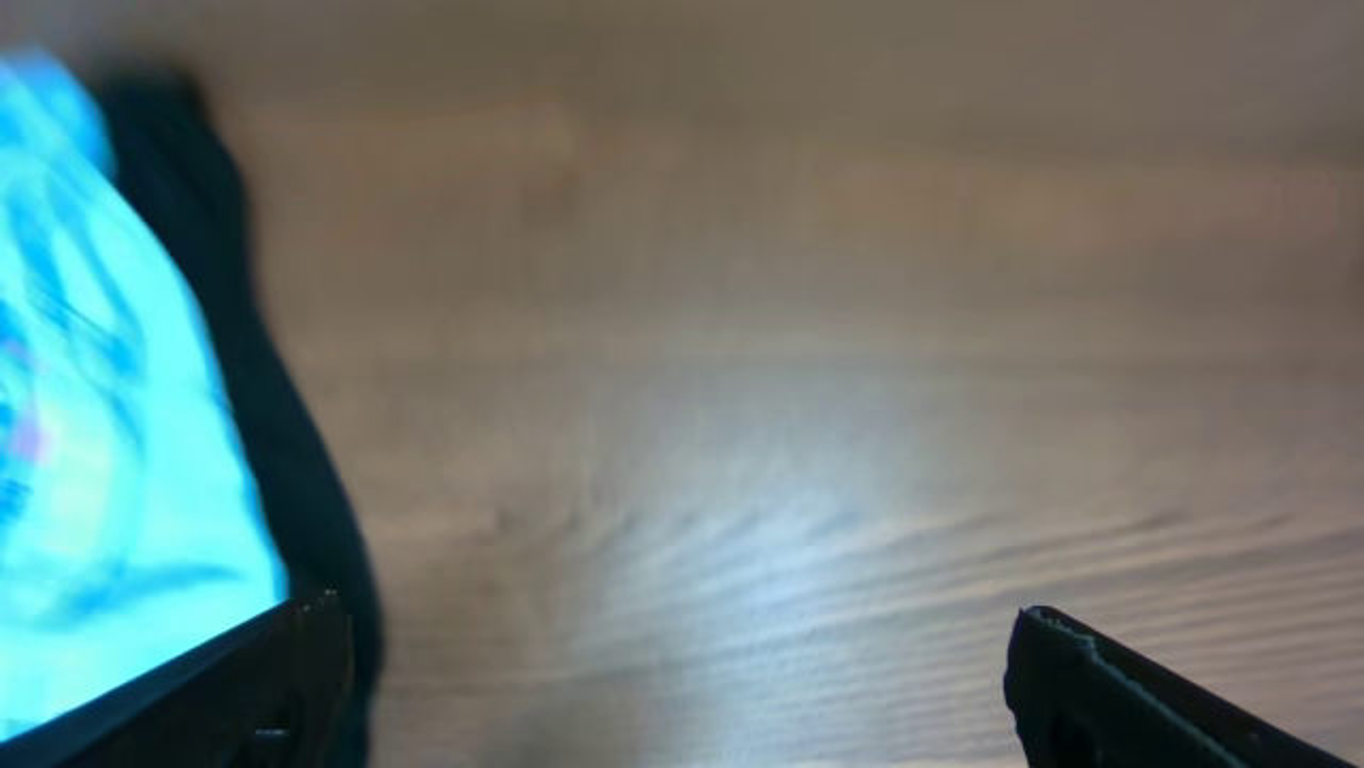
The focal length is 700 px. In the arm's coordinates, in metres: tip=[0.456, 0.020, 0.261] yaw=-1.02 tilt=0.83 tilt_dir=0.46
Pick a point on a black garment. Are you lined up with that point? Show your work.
Black garment: at (177, 180)
Spot straight below the gripper: (630, 646)
Error right in the image ≈ -0.254 m
Error up in the image ≈ 0.232 m
Image right, in the arm's axes = (cos(yaw), sin(yaw)) = (cos(-1.02), sin(-1.02)) = (0.523, -0.852)
Image up, in the arm's axes = (-sin(yaw), cos(yaw)) = (0.852, 0.523)
Move = error right × image right + error up × image up = -0.254 × (0.523, -0.852) + 0.232 × (0.852, 0.523) = (0.065, 0.338) m
Target = tip + move = (0.456, 0.020) + (0.065, 0.338) = (0.521, 0.358) m
Length of the move = √(0.065² + 0.338²) = 0.344 m
Lined up (within 0.02 m)? 0.344 ≥ 0.02, so no
